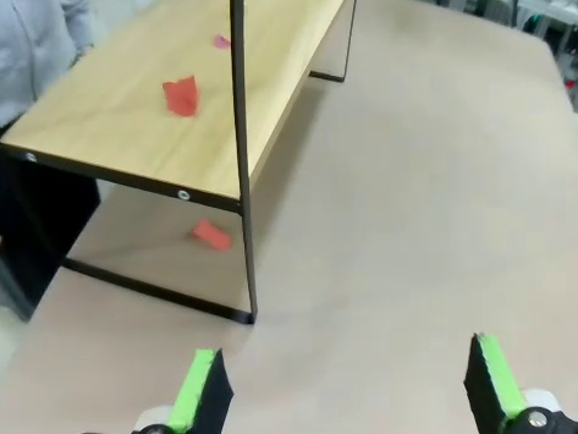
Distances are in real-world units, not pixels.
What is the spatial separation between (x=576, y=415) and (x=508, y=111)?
45.8 centimetres

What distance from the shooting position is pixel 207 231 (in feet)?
1.396

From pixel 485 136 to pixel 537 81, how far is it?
24.8 cm

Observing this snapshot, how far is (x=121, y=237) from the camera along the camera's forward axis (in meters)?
0.428

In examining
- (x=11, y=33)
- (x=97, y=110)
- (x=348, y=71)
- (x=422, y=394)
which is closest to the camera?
(x=97, y=110)

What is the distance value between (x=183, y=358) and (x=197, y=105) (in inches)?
8.07

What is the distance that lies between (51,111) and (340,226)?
294 millimetres

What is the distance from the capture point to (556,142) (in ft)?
1.884

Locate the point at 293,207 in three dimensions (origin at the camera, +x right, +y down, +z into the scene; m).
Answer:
(0.005, -0.010, 0.465)

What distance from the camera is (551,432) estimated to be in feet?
0.264

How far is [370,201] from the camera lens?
18.71 inches

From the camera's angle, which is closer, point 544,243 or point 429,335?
point 429,335

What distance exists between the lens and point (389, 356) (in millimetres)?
363

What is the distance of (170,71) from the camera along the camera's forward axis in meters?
0.335

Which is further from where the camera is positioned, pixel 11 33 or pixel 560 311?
pixel 11 33

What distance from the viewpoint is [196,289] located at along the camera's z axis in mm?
396

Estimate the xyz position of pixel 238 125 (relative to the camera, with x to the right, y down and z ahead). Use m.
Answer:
(-0.025, -0.045, 0.215)

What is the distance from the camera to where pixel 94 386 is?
329mm

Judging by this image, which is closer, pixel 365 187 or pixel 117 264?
pixel 117 264

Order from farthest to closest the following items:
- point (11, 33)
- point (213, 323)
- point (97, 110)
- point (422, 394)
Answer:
1. point (11, 33)
2. point (213, 323)
3. point (422, 394)
4. point (97, 110)

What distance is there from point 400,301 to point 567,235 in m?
0.246

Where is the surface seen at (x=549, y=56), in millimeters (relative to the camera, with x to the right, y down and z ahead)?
(529, -331, 756)

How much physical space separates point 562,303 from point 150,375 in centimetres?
41.0
